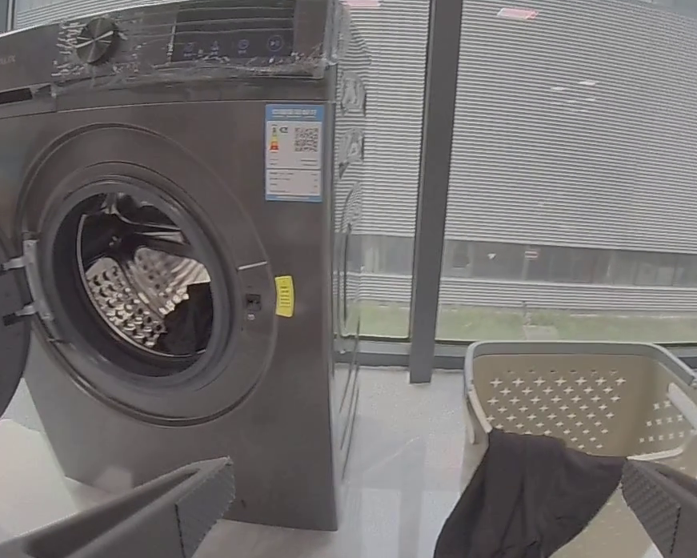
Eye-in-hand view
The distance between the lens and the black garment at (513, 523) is 0.44m.
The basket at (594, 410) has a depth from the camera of 0.68m.
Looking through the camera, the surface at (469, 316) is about 1.19m away.
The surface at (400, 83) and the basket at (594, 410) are 0.89m apart.
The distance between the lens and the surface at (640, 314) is 1.12m.
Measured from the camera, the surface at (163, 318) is 0.80m away.
